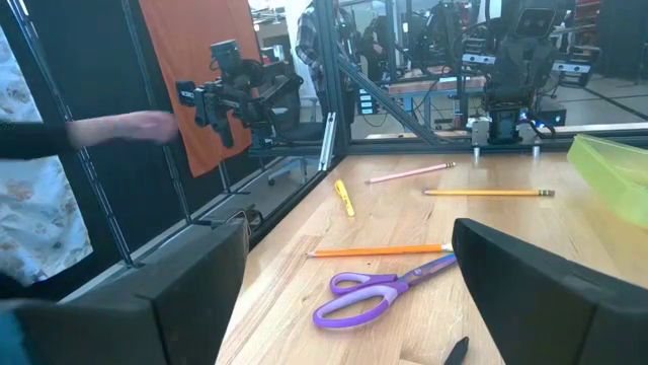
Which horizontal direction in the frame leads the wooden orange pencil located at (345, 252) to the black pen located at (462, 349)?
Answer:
Right
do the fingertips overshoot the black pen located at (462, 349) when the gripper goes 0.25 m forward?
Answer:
Yes
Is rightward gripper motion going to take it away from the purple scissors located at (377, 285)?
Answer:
No
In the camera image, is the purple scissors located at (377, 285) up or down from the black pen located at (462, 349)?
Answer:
Up
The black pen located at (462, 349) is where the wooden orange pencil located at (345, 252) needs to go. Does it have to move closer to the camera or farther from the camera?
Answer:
Closer
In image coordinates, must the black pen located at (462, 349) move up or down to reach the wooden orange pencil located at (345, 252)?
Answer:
Up
